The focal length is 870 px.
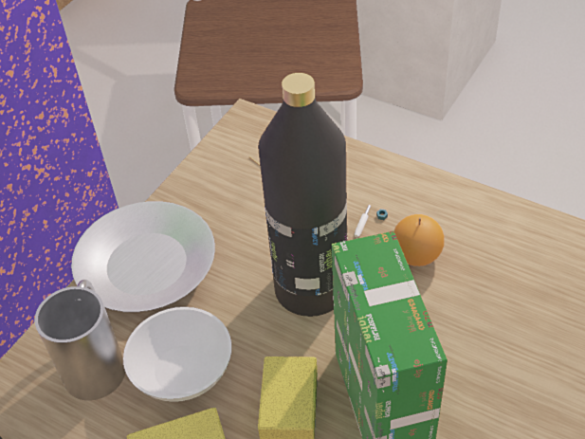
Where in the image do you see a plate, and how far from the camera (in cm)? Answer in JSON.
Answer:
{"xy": [144, 255], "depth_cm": 107.8}

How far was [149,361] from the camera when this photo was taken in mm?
967

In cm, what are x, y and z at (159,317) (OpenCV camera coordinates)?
(-14.8, 10.9, 97.3)

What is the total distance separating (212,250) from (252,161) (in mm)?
181

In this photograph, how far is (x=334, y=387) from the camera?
0.943 m

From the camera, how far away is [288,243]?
36.02 inches

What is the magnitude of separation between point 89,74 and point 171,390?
6.688ft

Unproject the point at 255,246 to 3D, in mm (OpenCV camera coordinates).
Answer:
(-46, 33, 1083)

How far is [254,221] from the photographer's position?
111.1 cm

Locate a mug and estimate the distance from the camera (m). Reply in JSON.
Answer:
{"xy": [85, 355], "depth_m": 0.889}

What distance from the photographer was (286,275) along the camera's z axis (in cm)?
96.1

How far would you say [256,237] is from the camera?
1.092 m

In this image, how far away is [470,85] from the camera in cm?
267.5

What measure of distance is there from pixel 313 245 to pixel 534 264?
301 mm

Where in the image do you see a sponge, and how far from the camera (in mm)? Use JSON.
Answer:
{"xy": [288, 400], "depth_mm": 897}

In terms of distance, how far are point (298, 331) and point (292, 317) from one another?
0.021 metres

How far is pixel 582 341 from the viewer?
962 millimetres
